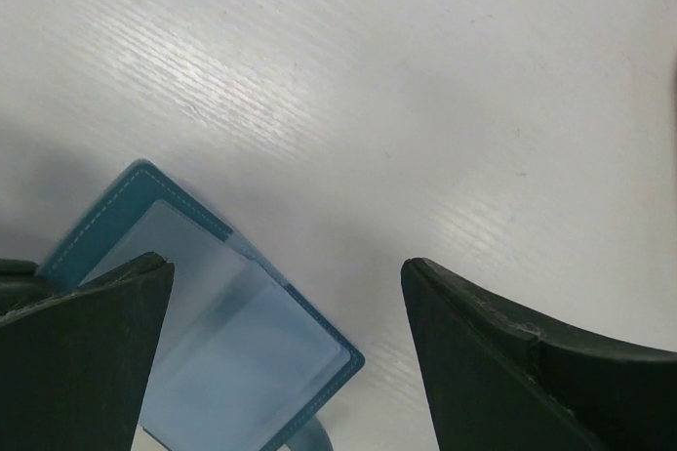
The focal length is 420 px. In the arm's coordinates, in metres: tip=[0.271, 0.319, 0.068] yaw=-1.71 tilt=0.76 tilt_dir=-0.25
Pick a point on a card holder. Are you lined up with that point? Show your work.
Card holder: at (257, 360)
Where the gripper would land if lowered straight down: (273, 237)
Error right in the image ≈ -0.009 m
Error up in the image ≈ -0.062 m
Image right, in the arm's axes = (cos(yaw), sin(yaw)) = (cos(-1.71), sin(-1.71)) = (-0.139, -0.990)
Image up, in the arm's axes = (-sin(yaw), cos(yaw)) = (0.990, -0.139)
Move = error right · image right + error up · image up = -0.009 · (-0.139, -0.990) + (-0.062) · (0.990, -0.139) = (-0.060, 0.018) m
Goal = tip + move = (0.271, 0.319) + (-0.060, 0.018) = (0.211, 0.337) m
Length of the move = √((-0.060)² + 0.018²) = 0.063 m
Lined up (within 0.02 m)? 0.063 ≥ 0.02, so no
